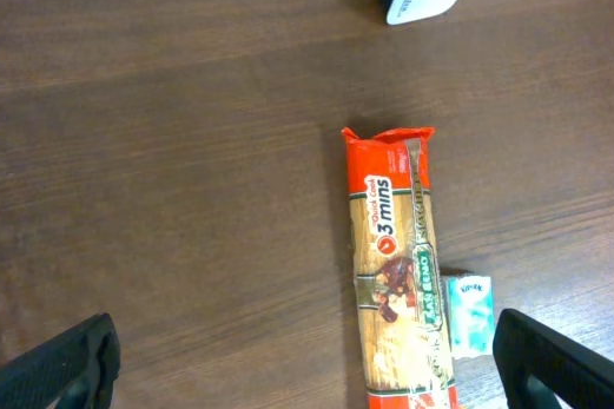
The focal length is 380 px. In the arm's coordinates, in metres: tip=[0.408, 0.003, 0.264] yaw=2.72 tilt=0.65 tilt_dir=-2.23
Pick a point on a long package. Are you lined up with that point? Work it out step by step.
Long package: pixel (397, 281)
Going straight down, the gripper lands at: (257, 283)
Gap right in the image ≈ 0.126 m
Gap up in the image ≈ 0.004 m
Image right, in the arm's axes = (cos(yaw), sin(yaw)) = (cos(2.72), sin(2.72)) = (-0.912, 0.409)
Image up, in the arm's axes = (-sin(yaw), cos(yaw)) = (-0.409, -0.912)
Move = gap right × image right + gap up × image up = 0.126 × (-0.912, 0.409) + 0.004 × (-0.409, -0.912) = (-0.117, 0.048) m
Target = tip + move = (0.408, 0.003) + (-0.117, 0.048) = (0.291, 0.051) m
Distance to move = √((-0.117)² + 0.048²) = 0.126 m
Lined up (within 0.02 m)? 0.126 ≥ 0.02, so no
